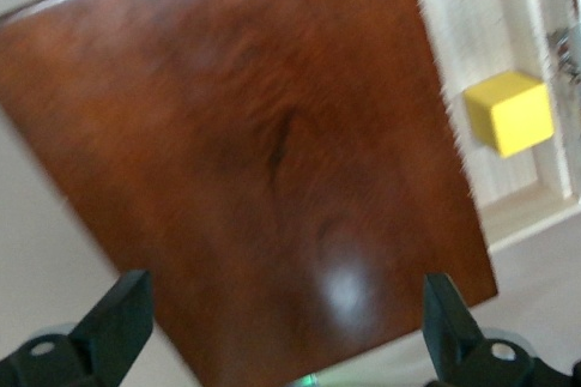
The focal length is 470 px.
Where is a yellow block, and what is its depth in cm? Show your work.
Position in the image: (508, 113)
Edge pixels: (470, 128), (548, 97)
Span in the image = √((548 - 470)² + (128 - 97)²) = 84 px
Actual span ≈ 6.7 cm
Distance from the camera = focal length × actual span / span in the image = 470 × 6.7 / 84 = 37.5 cm
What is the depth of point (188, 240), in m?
0.319
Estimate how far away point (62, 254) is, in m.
0.543
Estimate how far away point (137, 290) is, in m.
0.140
